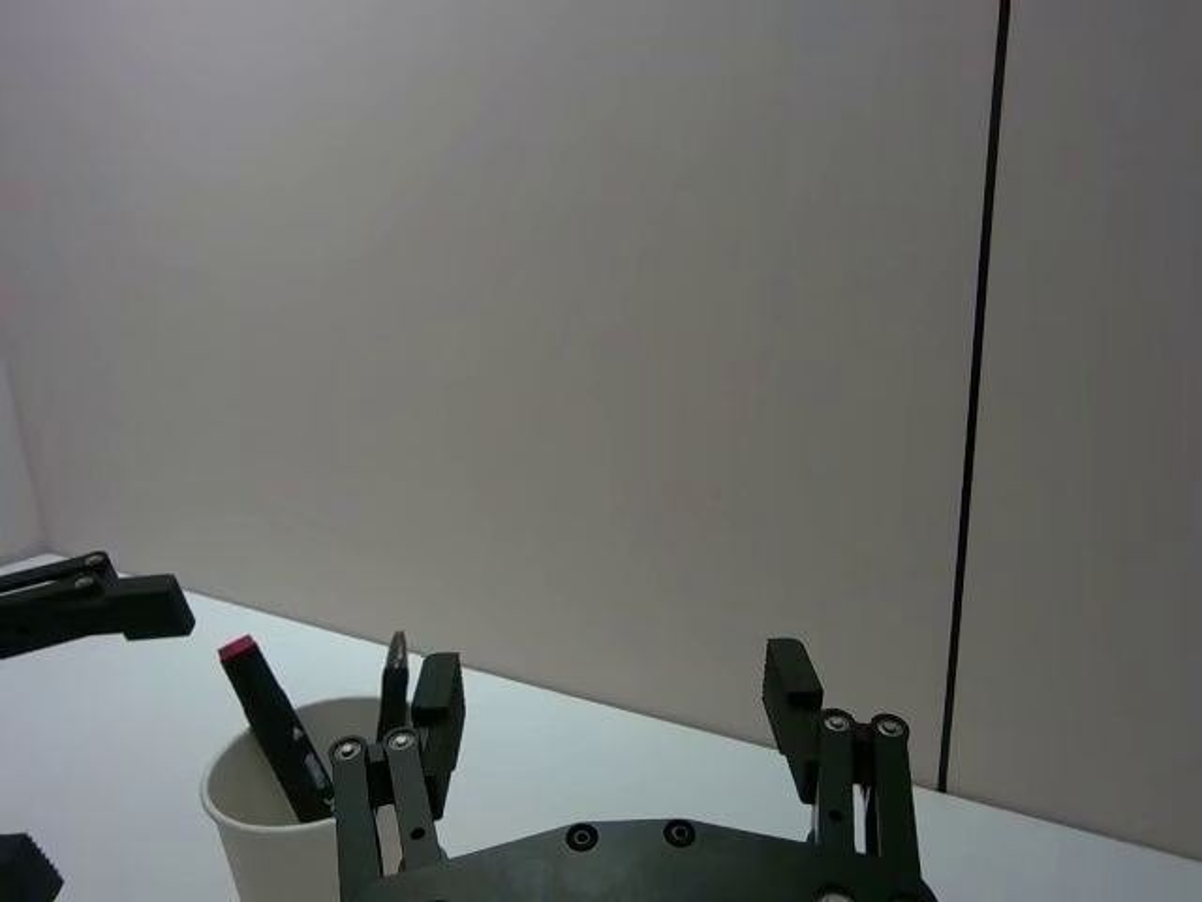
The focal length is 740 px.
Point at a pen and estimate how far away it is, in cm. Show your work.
Pixel: (263, 724)
Endpoints: (256, 740), (299, 719)
Size in pixels = sqrt((299 - 256)^2 + (740 - 719)^2) = 48 px
Actual size: about 1.9 cm
Depth = focal length * actual size / size in pixels = 740 * 1.9 / 48 = 29.3 cm
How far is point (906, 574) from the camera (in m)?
0.403
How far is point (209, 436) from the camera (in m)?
0.672
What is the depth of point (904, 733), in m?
0.136
